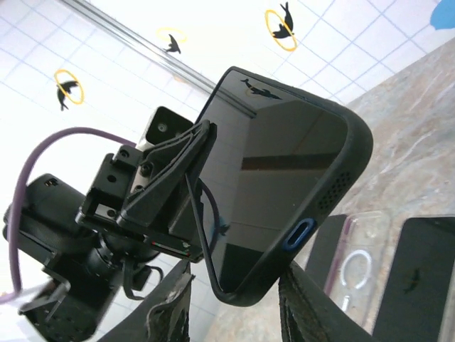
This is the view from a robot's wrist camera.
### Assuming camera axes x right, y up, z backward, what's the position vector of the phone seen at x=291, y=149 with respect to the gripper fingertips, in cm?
[1.9, 4.2, 0.2]

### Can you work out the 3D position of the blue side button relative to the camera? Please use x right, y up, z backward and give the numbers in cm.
[2.2, -1.5, -7.8]

